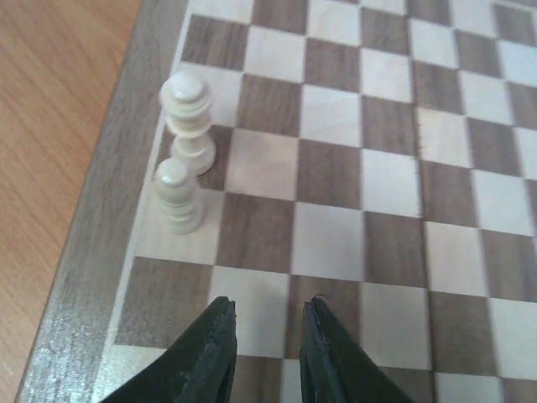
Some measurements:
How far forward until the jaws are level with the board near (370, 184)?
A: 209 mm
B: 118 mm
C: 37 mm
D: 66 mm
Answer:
D
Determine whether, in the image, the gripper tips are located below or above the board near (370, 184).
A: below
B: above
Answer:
A
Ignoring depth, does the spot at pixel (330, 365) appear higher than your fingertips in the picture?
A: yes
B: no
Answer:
B
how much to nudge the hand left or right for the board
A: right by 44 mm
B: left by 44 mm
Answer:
A
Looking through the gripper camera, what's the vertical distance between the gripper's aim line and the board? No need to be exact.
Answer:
up by 14 mm
